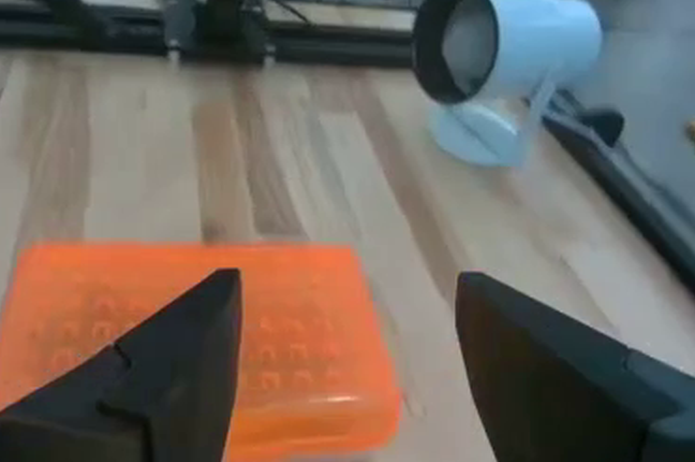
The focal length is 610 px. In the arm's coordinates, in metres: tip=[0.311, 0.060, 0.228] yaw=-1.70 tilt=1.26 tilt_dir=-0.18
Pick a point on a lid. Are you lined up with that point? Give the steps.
Lid: pixel (295, 324)
Where the gripper would land if lowered straight down: below the picture
Offset right in the picture: about 0.022 m
Offset up in the picture: about 0.142 m
Picture right, in the arm's axes = (cos(yaw), sin(yaw)) = (cos(-1.70), sin(-1.70)) = (-0.129, -0.992)
Picture up, in the arm's axes = (-sin(yaw), cos(yaw)) = (0.992, -0.129)
Move = offset right * picture right + offset up * picture up = 0.022 * (-0.129, -0.992) + 0.142 * (0.992, -0.129) = (0.138, -0.040) m
Goal = tip + move = (0.311, 0.060) + (0.138, -0.040) = (0.449, 0.020) m
Length of the move = sqrt(0.138^2 + (-0.040)^2) = 0.144 m
Lined up (within 0.02 m)? 0.144 >= 0.02, so no
